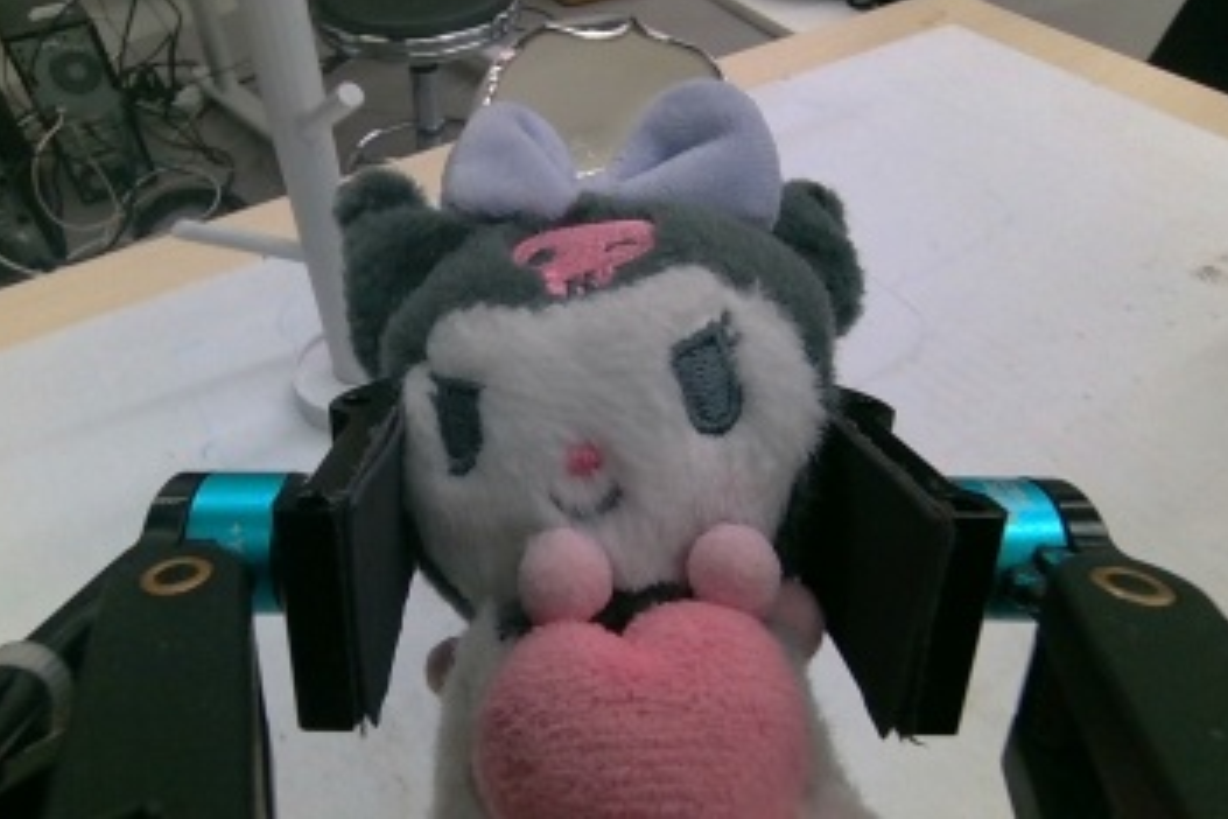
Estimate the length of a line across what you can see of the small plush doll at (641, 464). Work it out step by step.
Real span ≈ 4.7 cm
Edge pixels: (409, 491), (815, 444)
Span in the image = √((815 − 409)² + (491 − 444)²) = 409 px
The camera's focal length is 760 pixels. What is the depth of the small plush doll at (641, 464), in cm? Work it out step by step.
Distance = focal length × real span / span in the image = 760 × 4.7 / 409 = 8.7 cm
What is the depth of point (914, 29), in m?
0.64
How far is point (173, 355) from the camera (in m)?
0.37
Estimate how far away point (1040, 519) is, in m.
0.08
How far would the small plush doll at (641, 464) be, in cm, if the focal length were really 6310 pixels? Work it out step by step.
Distance = focal length × real span / span in the image = 6310 × 4.7 / 409 = 72.5 cm
